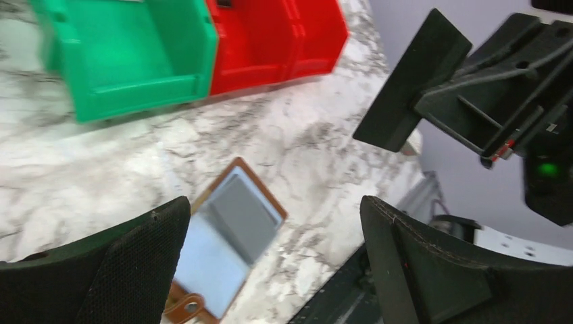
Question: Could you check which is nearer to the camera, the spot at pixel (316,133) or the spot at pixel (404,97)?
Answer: The spot at pixel (404,97).

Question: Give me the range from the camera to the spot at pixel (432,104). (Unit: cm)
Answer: About 19.6 centimetres.

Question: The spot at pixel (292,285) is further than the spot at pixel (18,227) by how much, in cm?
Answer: About 16.9 centimetres.

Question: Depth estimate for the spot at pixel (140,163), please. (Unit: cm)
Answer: About 27.6 centimetres.

